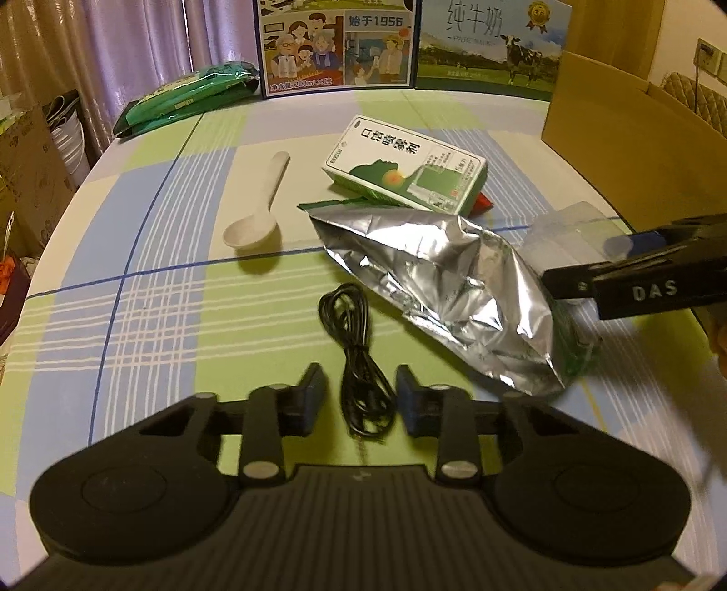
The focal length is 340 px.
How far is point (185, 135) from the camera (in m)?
0.353
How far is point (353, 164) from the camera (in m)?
0.242
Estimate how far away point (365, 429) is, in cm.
15.4
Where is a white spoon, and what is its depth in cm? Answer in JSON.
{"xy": [259, 213], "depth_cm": 24.8}
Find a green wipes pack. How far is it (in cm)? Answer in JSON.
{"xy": [190, 94], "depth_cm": 36.5}
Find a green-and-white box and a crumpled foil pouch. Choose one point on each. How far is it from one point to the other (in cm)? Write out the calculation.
Green-and-white box: pixel (405, 166), depth ≈ 22.8 cm
Crumpled foil pouch: pixel (445, 292), depth ≈ 17.4 cm
Offset across the image ≈ 9.0 cm
Depth offset = 22.8 − 17.4 = 5.4 cm
Distance = √(offset across the image² + depth offset²) = √(9.0² + 5.4²) = 10.5 cm
